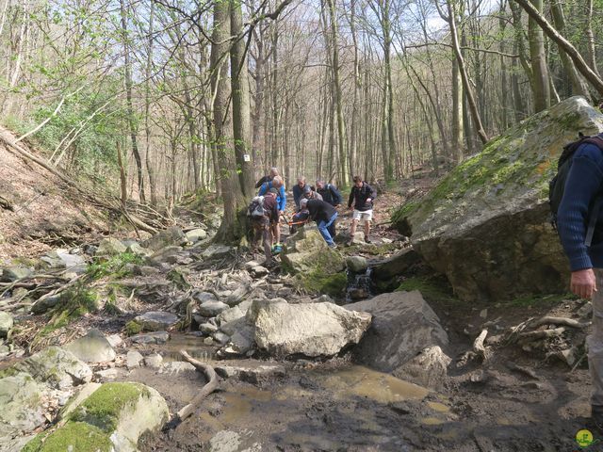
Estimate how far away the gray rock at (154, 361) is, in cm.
523.4
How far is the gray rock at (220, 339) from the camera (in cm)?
591.8
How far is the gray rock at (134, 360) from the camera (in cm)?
527.0
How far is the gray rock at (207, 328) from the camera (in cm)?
622.7
